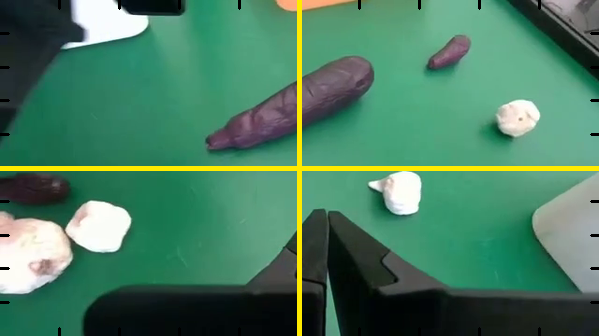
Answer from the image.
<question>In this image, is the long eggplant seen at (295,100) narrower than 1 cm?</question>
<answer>No.</answer>
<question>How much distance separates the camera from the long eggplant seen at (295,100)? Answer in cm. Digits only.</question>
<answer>24.8</answer>
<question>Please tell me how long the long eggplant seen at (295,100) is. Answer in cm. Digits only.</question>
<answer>15.9</answer>
